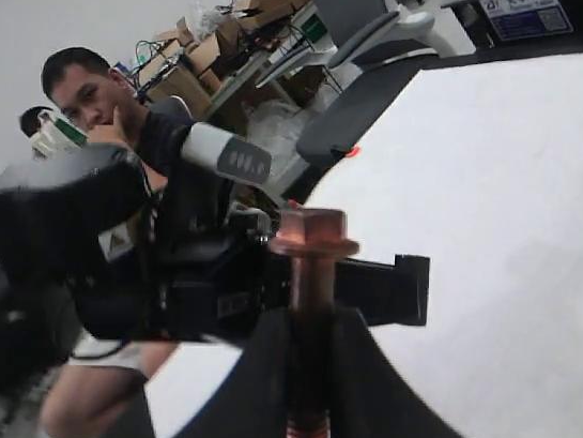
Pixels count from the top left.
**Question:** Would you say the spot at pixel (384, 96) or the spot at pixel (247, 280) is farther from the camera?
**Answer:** It would be the spot at pixel (384, 96).

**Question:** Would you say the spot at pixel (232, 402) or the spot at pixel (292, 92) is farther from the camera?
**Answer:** It would be the spot at pixel (292, 92).

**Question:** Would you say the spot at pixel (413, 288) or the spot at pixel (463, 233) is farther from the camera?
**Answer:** It would be the spot at pixel (463, 233).

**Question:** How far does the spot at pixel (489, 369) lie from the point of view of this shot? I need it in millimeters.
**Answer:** 353 mm, roughly.

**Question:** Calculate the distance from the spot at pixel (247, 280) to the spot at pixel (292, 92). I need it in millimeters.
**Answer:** roughly 2738 mm

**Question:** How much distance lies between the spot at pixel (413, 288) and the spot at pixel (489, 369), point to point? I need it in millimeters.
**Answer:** The distance is about 161 mm.

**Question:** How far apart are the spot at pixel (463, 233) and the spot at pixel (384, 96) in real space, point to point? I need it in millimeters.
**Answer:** approx 1204 mm

